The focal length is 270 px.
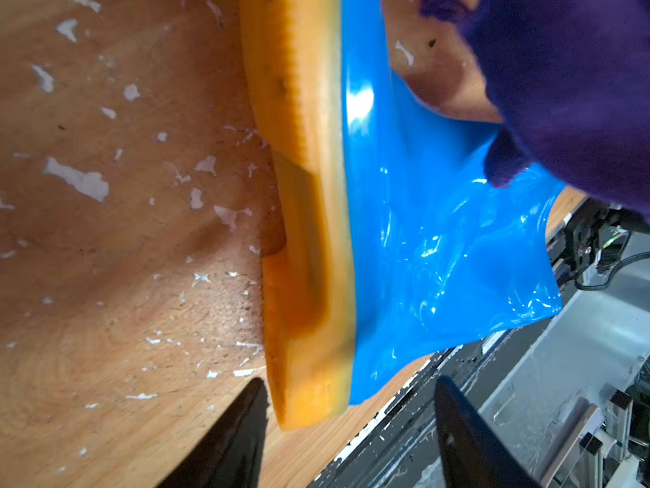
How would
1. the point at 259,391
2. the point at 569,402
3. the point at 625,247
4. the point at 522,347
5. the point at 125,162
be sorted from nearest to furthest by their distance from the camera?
1. the point at 259,391
2. the point at 125,162
3. the point at 522,347
4. the point at 625,247
5. the point at 569,402

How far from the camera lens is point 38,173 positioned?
10.9 centimetres

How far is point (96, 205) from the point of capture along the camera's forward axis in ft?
0.385

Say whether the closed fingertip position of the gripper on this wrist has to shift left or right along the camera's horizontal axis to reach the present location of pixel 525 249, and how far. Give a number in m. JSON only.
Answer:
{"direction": "right", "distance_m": 0.142}

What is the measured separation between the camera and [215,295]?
145 millimetres

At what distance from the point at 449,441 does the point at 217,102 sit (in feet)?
0.464

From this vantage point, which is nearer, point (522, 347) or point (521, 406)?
point (522, 347)

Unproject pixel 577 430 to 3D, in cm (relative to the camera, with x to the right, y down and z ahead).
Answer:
(43.7, 30.2, 44.3)

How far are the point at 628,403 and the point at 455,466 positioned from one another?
76.7cm

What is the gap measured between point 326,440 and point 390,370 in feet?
0.295

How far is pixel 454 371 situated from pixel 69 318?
274 mm

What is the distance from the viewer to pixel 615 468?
0.605 m

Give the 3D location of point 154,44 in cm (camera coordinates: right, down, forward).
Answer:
(-6.5, -7.2, 11.0)

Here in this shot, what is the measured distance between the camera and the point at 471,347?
9.86 inches

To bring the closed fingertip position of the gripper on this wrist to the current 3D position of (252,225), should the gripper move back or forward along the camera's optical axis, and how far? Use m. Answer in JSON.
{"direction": "forward", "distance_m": 0.046}

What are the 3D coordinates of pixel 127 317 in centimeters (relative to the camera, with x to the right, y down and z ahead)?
(-8.8, 3.1, 13.3)

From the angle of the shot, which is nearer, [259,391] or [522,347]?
[259,391]

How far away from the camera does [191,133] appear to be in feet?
0.401

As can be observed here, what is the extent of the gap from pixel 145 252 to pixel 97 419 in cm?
7.9

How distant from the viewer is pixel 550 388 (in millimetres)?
361

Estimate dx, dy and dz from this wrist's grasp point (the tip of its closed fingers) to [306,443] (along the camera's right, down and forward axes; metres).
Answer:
(-0.020, 0.083, 0.102)

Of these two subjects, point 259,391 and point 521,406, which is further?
point 521,406

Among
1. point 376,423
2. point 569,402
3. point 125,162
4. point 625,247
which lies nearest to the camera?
point 125,162

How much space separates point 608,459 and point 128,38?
41.56 inches

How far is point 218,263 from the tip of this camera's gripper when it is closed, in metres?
0.085

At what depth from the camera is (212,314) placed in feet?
0.484

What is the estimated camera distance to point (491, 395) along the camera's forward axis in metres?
0.292
